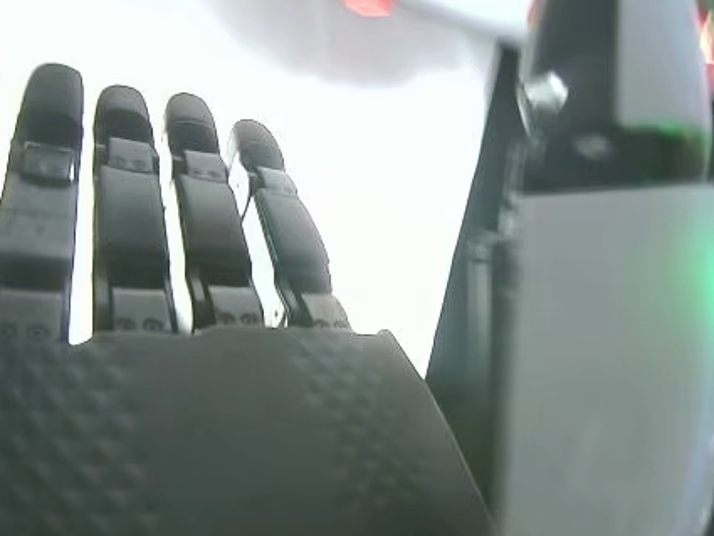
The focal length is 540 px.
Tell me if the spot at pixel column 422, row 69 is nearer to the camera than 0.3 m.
No
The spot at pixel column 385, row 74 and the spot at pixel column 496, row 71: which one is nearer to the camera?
spot at pixel column 385, row 74
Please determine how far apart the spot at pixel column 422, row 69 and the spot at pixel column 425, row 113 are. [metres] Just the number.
0.045
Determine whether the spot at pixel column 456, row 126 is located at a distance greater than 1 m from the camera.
No
